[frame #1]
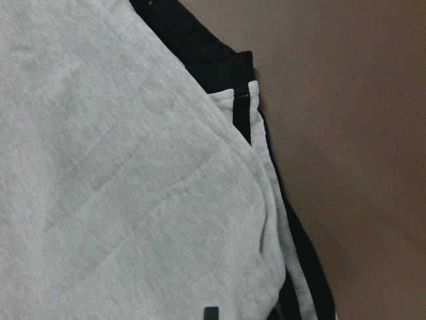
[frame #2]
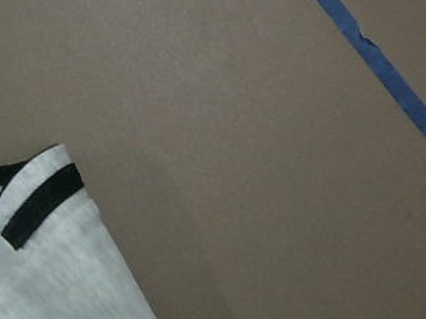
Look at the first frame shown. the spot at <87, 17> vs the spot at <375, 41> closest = The spot at <375, 41>
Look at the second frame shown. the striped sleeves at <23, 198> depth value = 0.287 meters
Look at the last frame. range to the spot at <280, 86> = 0.317 meters
